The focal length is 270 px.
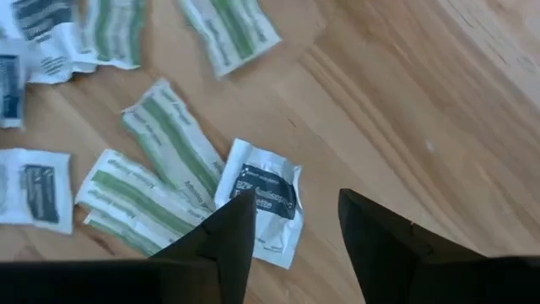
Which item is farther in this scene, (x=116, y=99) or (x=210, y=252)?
(x=116, y=99)

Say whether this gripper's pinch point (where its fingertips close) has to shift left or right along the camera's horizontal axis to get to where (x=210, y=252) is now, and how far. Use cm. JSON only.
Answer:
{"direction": "left", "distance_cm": 2.4}

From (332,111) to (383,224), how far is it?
69 millimetres

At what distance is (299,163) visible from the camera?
137 mm

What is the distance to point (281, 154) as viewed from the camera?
13.7 centimetres

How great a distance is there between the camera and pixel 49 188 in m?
0.161

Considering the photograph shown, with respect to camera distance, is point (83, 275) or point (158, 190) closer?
point (83, 275)

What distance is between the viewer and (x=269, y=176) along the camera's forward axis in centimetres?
13.8

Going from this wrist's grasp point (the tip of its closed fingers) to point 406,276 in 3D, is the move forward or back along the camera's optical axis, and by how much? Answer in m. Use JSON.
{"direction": "back", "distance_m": 0.048}

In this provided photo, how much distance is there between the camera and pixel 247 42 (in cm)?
12.9

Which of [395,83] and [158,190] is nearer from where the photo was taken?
[395,83]

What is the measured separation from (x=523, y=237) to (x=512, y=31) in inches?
3.65

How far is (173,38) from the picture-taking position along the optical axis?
5.34 inches

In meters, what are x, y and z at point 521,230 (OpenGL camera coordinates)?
(0.115, -0.036, -0.126)

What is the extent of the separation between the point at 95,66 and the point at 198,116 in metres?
0.062

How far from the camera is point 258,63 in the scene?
13.1 cm

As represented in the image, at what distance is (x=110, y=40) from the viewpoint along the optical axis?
0.138 m

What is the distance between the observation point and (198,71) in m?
0.137

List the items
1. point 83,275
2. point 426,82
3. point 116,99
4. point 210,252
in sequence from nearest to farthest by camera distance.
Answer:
point 83,275 < point 210,252 < point 426,82 < point 116,99

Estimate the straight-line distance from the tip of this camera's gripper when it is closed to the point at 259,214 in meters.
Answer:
0.039

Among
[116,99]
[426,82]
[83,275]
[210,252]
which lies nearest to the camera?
[83,275]

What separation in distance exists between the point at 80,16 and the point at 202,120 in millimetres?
82

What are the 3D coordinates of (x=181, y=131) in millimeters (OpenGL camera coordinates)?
(-48, 11, -142)

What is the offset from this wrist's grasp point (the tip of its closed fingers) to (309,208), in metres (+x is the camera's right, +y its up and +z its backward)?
(0.007, -0.010, -0.031)

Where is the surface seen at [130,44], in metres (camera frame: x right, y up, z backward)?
(-0.072, 0.054, -0.137)

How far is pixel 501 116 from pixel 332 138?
2.89 inches

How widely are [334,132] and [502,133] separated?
0.240 feet
